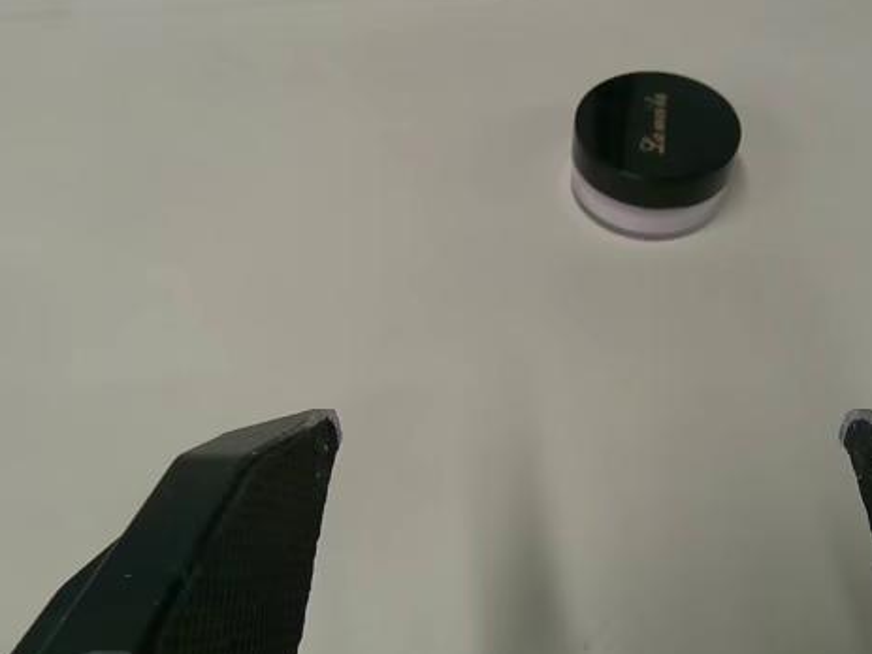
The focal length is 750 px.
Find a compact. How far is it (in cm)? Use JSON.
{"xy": [656, 134], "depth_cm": 23.3}
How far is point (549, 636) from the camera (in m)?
0.17
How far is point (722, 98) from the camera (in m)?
0.24
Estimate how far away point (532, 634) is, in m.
0.17
